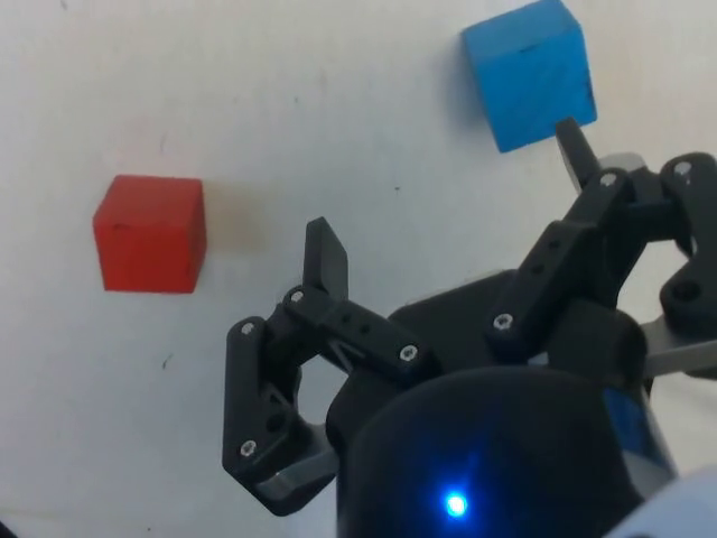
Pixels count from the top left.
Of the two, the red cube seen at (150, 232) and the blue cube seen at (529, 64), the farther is the red cube.
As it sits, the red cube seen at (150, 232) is 0.051 metres tall.
